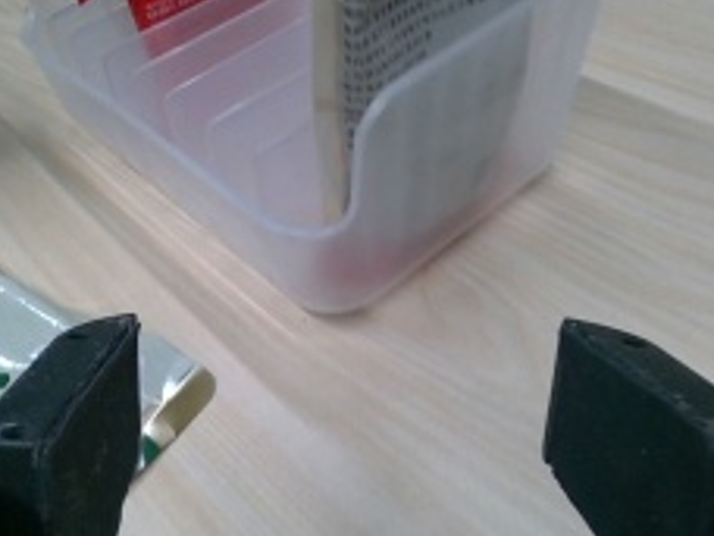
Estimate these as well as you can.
- the surface at x=205, y=484 z distance from camera: 8 inches
- the surface at x=261, y=446 z distance from camera: 8 inches
- the surface at x=421, y=399 z distance from camera: 9 inches
- the surface at x=461, y=145 range from camera: 9 inches
- distance from camera to the surface at x=590, y=487: 4 inches
- distance the surface at x=295, y=286 to the surface at x=590, y=487: 6 inches
- distance between the surface at x=558, y=509 and the surface at x=261, y=446: 3 inches
